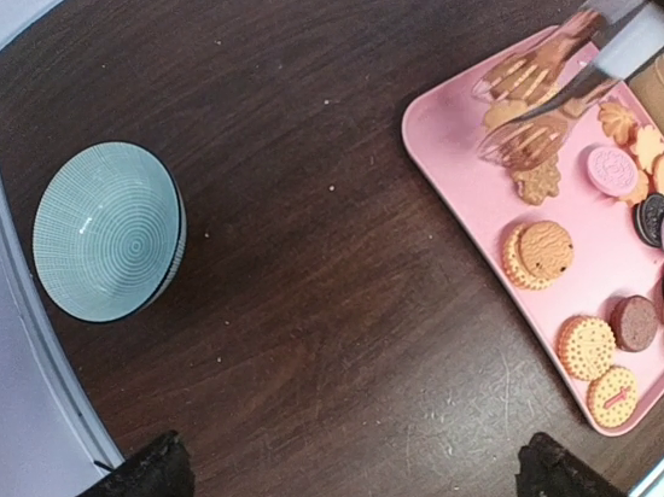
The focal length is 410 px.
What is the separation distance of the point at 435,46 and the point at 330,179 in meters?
0.146

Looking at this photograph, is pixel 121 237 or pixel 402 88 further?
pixel 402 88

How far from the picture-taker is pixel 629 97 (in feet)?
0.915

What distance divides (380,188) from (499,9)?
215mm

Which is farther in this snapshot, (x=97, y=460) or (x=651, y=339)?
(x=97, y=460)

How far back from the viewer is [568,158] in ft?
0.917

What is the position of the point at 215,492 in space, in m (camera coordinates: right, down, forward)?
(-0.085, 0.174, 0.248)

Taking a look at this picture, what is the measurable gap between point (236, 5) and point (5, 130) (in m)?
0.251

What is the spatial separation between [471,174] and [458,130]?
35 millimetres

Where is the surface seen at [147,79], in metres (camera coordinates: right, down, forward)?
(-0.155, -0.141, 0.298)

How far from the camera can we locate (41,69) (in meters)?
0.305

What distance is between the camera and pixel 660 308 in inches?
10.20

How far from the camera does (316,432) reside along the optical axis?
25.5 centimetres

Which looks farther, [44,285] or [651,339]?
[651,339]

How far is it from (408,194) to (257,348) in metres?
0.147

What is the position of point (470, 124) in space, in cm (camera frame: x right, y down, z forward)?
(10.3, -9.3, 28.4)

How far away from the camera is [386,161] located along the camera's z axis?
0.930ft

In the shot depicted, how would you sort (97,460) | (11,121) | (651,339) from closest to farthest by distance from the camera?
(651,339)
(97,460)
(11,121)

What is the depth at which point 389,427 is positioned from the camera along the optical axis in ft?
0.836

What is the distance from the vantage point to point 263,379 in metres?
0.261

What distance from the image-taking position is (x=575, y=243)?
269 millimetres

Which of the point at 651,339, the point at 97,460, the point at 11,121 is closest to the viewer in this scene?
the point at 651,339

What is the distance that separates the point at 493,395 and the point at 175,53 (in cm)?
36.6
